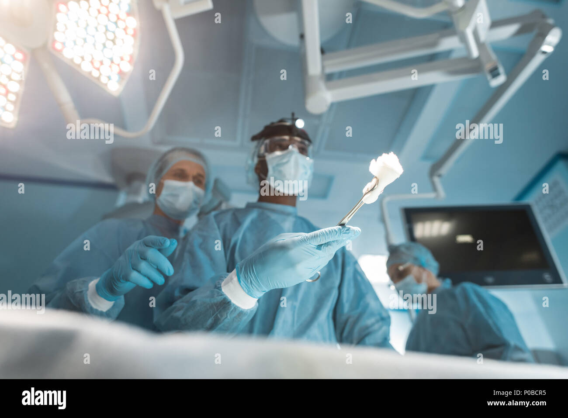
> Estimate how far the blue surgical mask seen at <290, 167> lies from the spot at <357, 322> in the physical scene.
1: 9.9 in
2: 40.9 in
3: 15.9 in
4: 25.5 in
3
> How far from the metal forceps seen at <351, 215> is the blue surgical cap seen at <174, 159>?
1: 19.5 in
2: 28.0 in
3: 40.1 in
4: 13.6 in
2
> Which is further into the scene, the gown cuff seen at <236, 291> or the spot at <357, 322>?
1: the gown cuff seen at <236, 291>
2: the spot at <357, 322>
2
